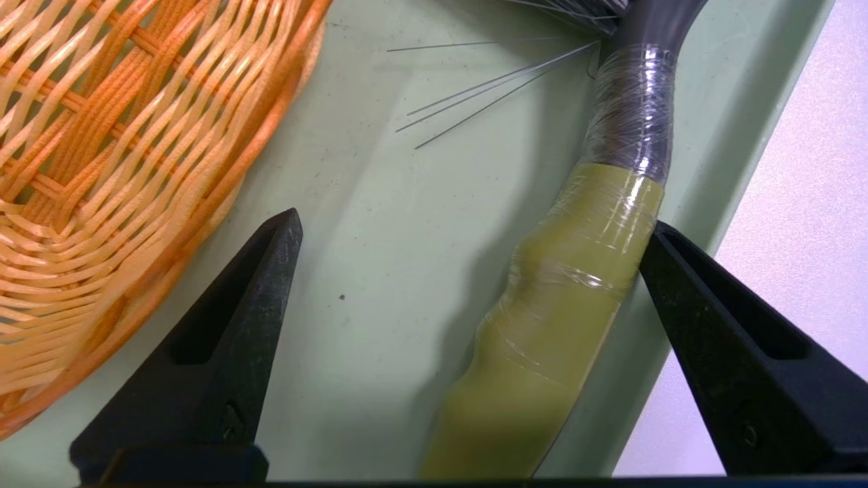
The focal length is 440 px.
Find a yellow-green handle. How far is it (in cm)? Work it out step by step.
Position in the image: (507, 405)
Endpoints: (493, 307), (595, 355)
Apparent size = sqrt((595 - 493)^2 + (355 - 307)^2) = 113 px
Real size: about 2.5 cm
Depth = focal length * real size / apparent size = 440 * 2.5 / 113 = 9.7 cm
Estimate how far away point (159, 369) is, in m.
0.07
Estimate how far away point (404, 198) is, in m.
0.12
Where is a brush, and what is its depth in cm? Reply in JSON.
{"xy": [544, 329], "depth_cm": 9.6}
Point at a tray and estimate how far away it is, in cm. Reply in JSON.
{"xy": [417, 215], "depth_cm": 12.4}
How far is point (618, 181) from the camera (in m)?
0.10
